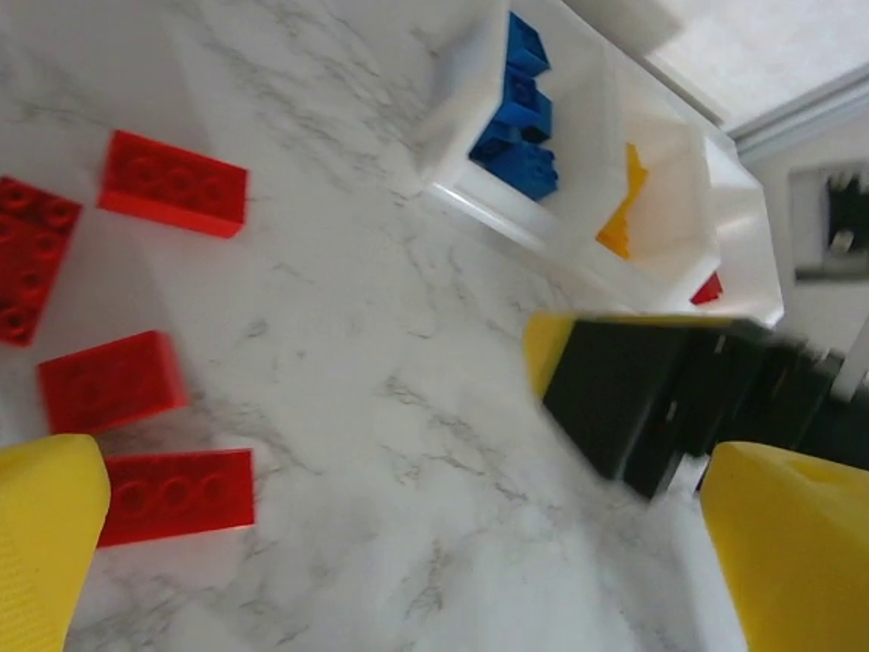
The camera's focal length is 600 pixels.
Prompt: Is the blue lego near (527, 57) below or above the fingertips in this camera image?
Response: The blue lego near (527, 57) appears above the fingertips in the camera image.

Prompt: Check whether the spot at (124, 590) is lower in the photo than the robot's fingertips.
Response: Yes.

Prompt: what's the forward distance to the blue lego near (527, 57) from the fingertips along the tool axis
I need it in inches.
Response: Roughly 14 in.

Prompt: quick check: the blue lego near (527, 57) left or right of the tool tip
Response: Right, judging by the image.

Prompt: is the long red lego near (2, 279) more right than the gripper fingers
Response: no

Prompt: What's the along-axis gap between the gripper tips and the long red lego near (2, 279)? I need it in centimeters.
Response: Looks like 12 cm.

